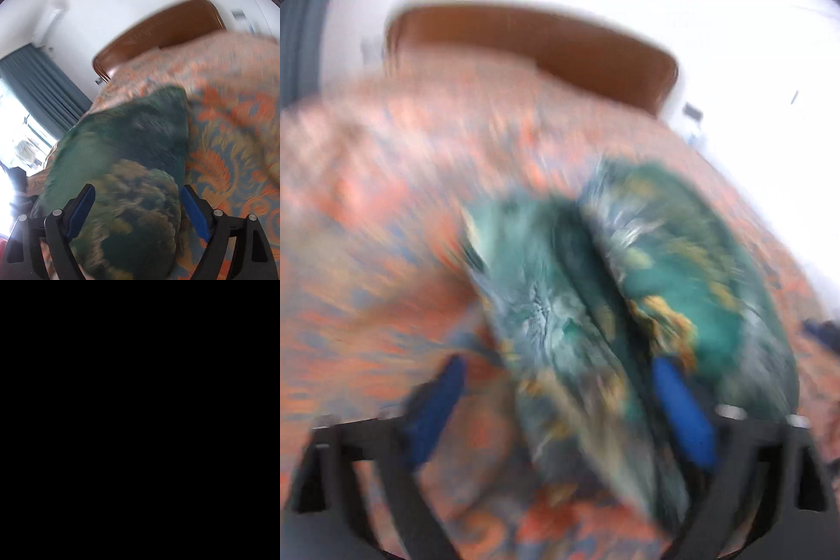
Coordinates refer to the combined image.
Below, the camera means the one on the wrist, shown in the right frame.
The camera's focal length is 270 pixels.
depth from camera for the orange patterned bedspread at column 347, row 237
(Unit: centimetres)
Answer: 13 centimetres.
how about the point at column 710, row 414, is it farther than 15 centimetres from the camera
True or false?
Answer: False.
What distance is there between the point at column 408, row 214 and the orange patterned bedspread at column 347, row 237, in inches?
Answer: 2 inches.
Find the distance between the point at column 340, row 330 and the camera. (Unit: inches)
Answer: 4 inches.
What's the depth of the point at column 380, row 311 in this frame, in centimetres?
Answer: 11 centimetres.
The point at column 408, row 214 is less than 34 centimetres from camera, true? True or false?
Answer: True.
